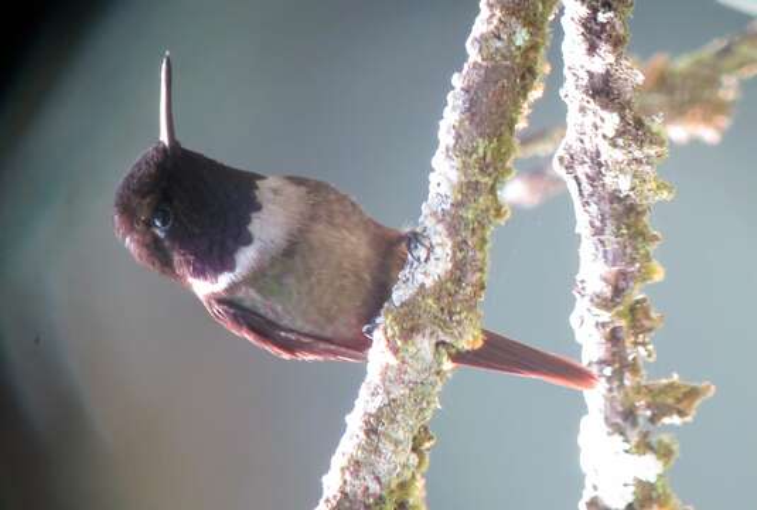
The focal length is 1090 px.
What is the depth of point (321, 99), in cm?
19.0
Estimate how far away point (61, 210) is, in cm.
18.8
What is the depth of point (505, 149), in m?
0.12
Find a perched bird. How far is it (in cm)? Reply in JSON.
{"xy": [280, 255], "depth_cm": 15.0}
